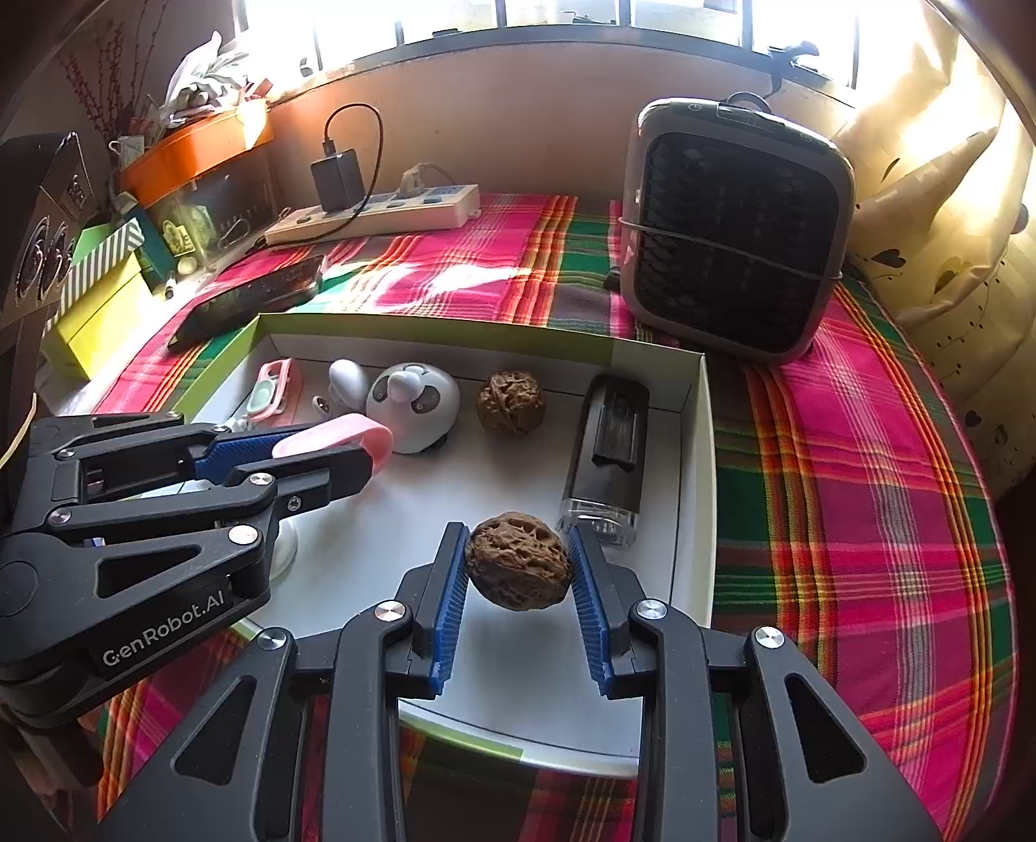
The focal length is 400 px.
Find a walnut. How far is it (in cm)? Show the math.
Position in the image: (511, 401)
Opposite edges: (476, 403), (545, 403)
Size in the image = 545 - 476 = 69 px
Physical size: about 2.7 cm
Distance from the camera = focal length * physical size / size in the image = 400 * 2.7 / 69 = 15.7 cm
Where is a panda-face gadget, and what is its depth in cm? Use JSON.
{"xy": [414, 401], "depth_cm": 15.9}
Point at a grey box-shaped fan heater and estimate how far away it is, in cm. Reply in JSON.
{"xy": [731, 227], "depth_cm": 14.4}
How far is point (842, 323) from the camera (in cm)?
22.8
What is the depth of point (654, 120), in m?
0.132
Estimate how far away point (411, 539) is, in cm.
14.1
